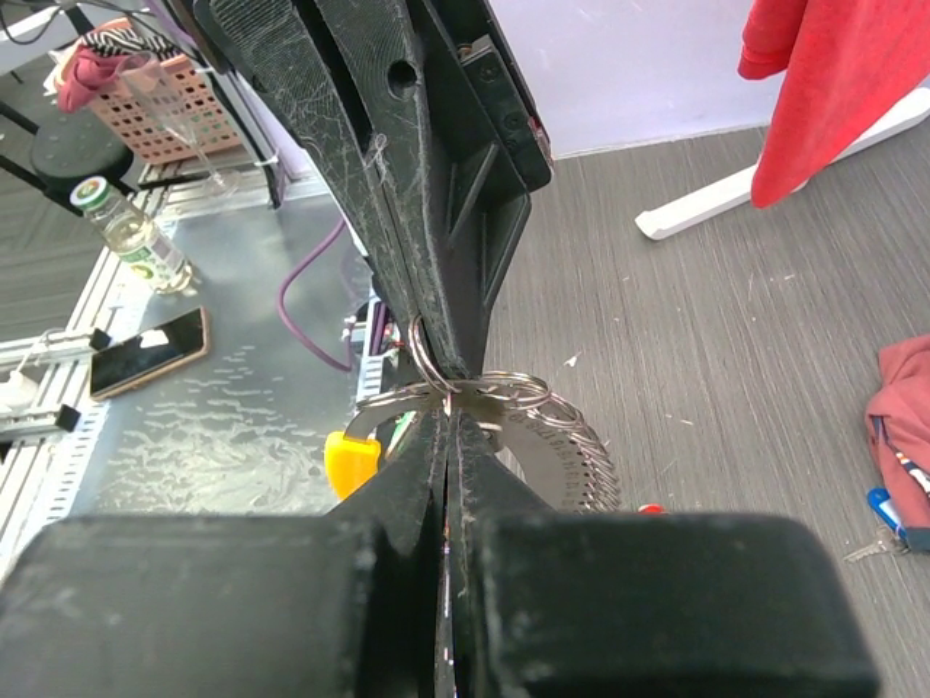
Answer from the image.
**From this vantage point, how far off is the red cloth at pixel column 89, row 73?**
approx. 80.0 centimeters

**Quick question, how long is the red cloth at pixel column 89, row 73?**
approx. 9.1 centimeters

